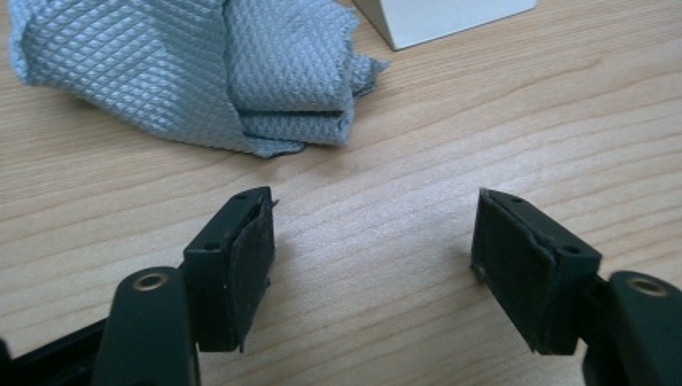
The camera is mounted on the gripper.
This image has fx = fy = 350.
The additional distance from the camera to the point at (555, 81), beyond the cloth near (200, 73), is 0.031 m.
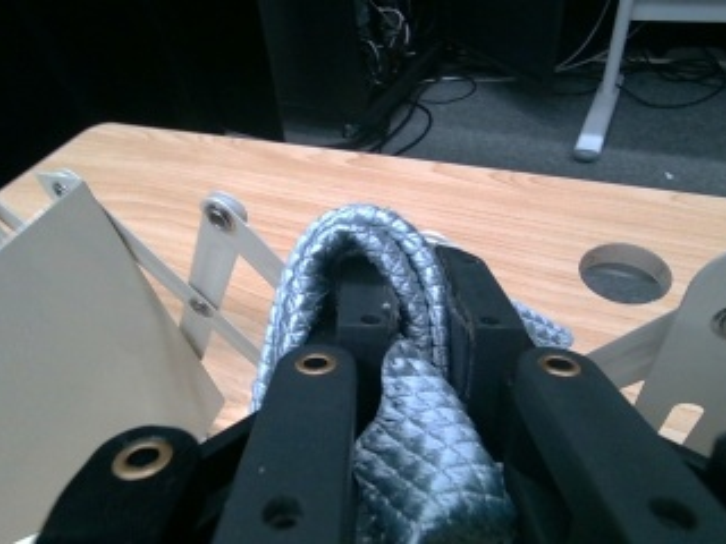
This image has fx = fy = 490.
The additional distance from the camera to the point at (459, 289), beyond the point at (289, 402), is 0.025 m.
